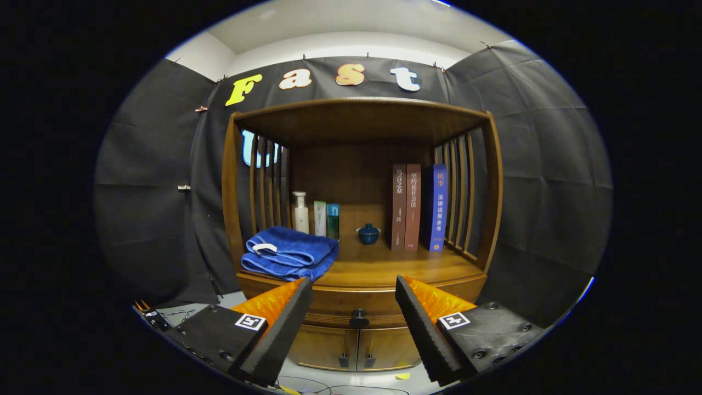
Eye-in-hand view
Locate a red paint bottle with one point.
no red paint bottle visible
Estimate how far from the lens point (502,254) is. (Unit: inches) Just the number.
25.7
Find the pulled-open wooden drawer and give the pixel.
no pulled-open wooden drawer in this image
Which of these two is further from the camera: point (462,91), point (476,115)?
point (462,91)
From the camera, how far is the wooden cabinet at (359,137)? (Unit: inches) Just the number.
19.9
